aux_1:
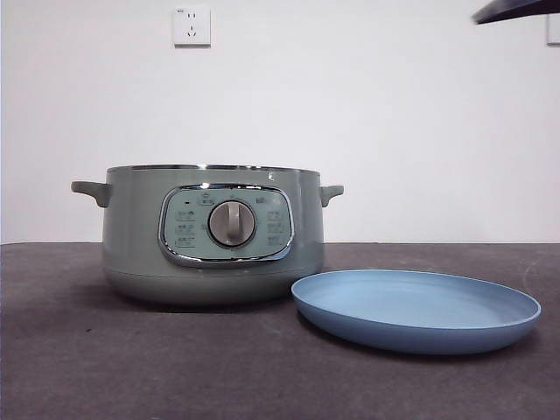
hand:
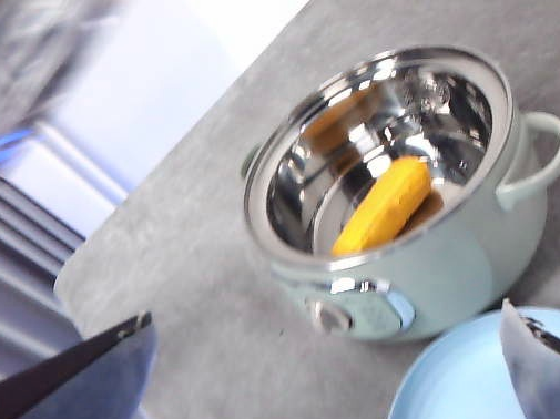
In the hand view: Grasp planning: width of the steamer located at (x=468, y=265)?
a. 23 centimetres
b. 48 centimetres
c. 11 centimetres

a

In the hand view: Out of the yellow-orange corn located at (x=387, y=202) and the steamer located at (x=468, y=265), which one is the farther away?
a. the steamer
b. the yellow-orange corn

b

